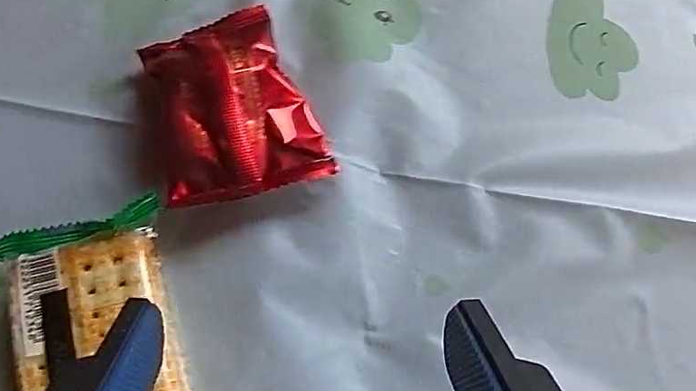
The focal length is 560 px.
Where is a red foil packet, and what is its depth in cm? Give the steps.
Location: (238, 128)
Opposite edges: (159, 124), (297, 89)
Apparent size = sqrt((297 - 159)^2 + (124 - 89)^2) = 142 px
Real size: about 4.8 cm
Depth = focal length * real size / apparent size = 560 * 4.8 / 142 = 18.9 cm
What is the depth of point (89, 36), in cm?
21.6
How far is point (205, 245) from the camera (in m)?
0.174
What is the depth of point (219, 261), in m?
0.171
